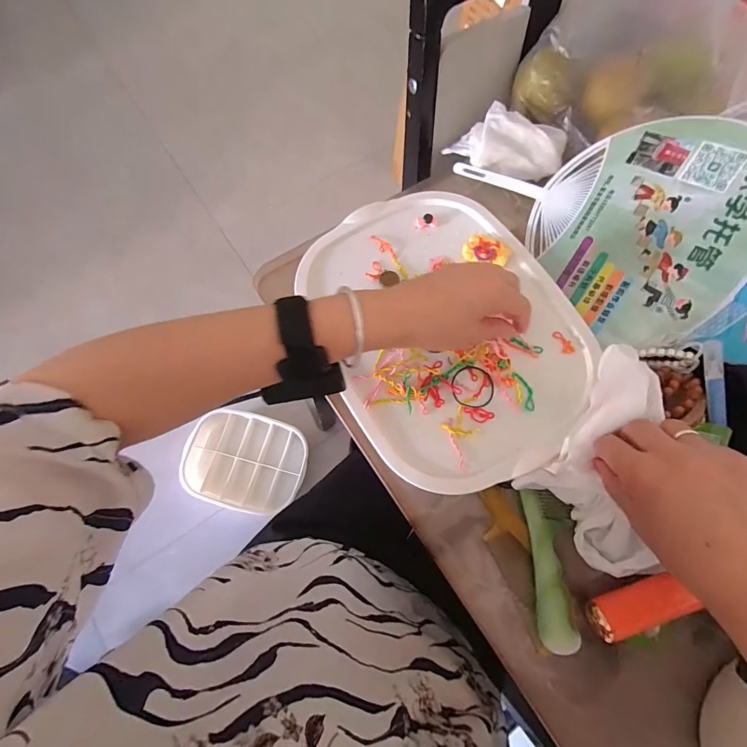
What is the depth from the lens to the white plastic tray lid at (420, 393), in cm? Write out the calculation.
Edge pixels: (361, 207), (536, 469)
Physical span across the view ~ 31.8 cm
Span in the image = sqrt((536 - 361)**2 + (469 - 207)**2) = 315 px
Focal length ~ 390 px
Depth = focal length * physical span / span in the image = 390 * 31.8 / 315 = 39.4 cm
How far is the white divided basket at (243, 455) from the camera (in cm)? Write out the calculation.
Edge pixels: (184, 445), (304, 477)
Physical span across the view ~ 32.5 cm
Span in the image = sqrt((304 - 184)**2 + (477 - 445)**2) = 124 px
Depth = focal length * physical span / span in the image = 390 * 32.5 / 124 = 102.2 cm
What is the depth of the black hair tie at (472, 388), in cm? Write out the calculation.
Edge pixels: (450, 386), (495, 386)
Physical span across the view ~ 4.3 cm
Span in the image = 495 - 450 = 45 px
Depth = focal length * physical span / span in the image = 390 * 4.3 / 45 = 37.3 cm
